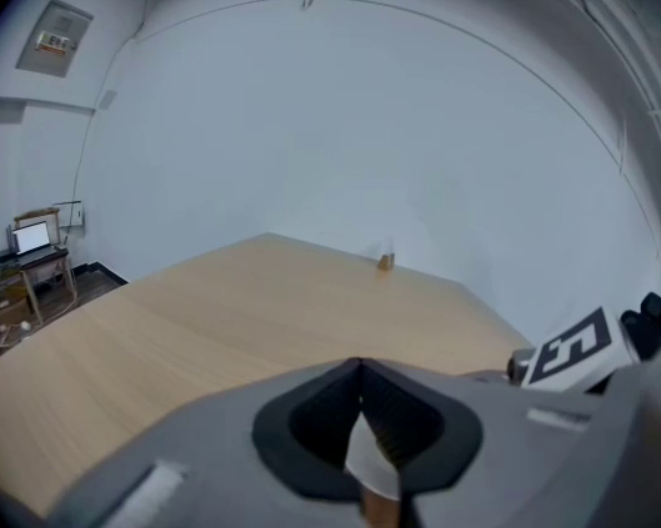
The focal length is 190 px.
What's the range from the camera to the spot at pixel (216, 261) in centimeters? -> 43.5 centimetres
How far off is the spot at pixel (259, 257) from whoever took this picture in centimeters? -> 52.7 centimetres
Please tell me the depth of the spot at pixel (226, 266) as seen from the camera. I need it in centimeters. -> 42.8 centimetres
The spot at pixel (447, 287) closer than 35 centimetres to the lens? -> no
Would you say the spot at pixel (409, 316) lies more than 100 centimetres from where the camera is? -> no
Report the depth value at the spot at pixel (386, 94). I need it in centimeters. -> 60.3 centimetres
